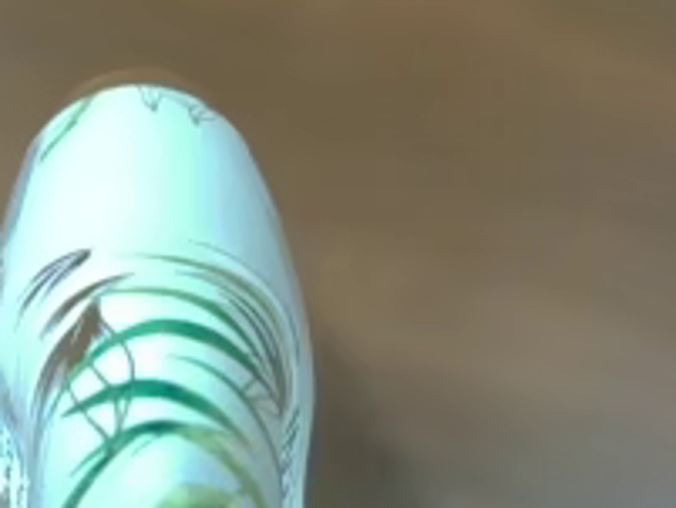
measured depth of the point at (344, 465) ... 451mm
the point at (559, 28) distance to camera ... 530mm
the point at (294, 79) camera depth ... 478mm
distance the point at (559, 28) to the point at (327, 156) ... 136mm
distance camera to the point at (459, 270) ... 487mm
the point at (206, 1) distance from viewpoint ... 470mm
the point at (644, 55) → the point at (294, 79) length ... 176mm
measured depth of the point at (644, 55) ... 544mm
